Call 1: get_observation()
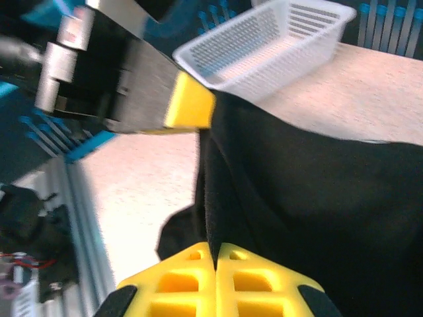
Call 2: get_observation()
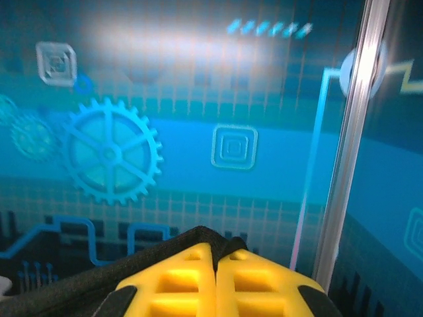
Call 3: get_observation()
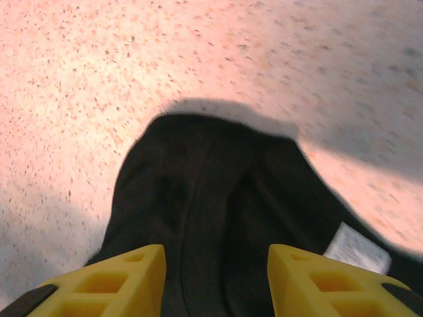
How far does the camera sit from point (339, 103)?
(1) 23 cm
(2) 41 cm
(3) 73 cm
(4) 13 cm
(4) 13 cm

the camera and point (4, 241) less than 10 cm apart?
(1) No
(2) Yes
(1) No

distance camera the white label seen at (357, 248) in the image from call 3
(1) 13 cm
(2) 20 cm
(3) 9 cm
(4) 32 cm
(1) 13 cm

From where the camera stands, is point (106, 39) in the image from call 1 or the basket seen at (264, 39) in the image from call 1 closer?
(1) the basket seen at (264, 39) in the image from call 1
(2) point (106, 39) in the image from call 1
(2) point (106, 39) in the image from call 1

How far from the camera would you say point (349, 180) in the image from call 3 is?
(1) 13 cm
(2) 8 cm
(1) 13 cm

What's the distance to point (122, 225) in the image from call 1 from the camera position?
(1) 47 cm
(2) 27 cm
(1) 47 cm

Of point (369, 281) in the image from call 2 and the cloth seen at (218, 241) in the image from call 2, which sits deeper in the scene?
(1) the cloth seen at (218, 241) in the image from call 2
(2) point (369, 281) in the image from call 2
(2) point (369, 281) in the image from call 2

